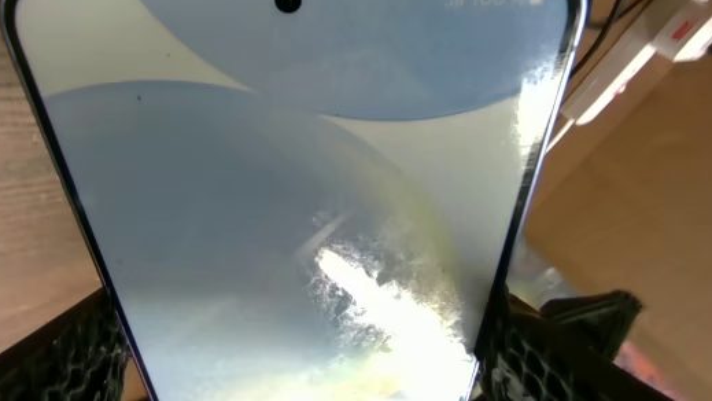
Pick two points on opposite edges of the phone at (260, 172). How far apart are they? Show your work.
True size: about 7.6 cm
Endpoints: (59, 172), (535, 172)
Size in the image = 535 - 59 = 476 px
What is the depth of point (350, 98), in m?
0.07
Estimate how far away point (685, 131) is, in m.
0.73
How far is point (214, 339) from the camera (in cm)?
9.0
